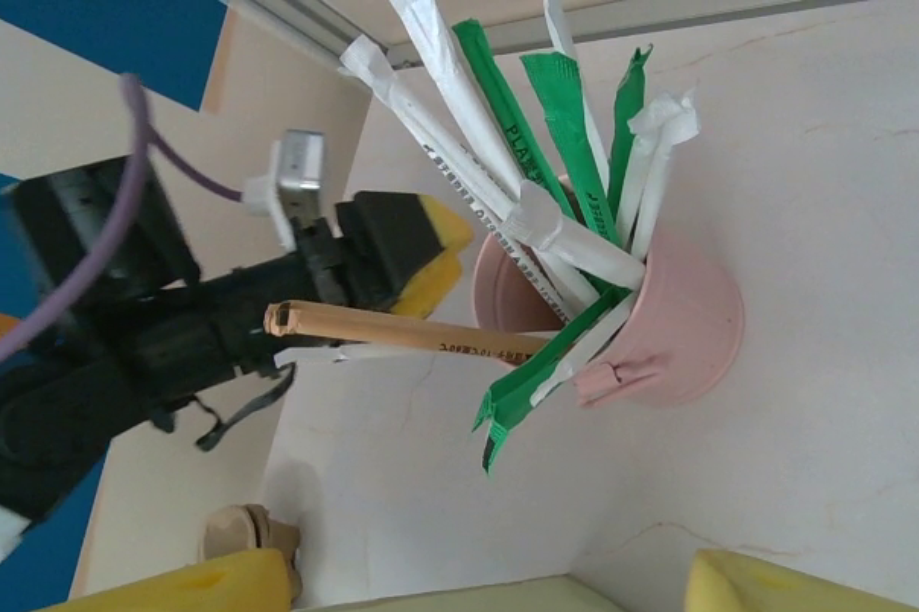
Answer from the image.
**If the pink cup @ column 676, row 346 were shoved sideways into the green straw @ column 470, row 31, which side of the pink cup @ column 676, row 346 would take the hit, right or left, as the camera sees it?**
left

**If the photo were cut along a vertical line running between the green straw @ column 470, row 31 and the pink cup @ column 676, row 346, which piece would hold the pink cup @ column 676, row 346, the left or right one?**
right

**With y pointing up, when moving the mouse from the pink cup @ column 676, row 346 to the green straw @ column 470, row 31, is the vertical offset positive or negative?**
positive

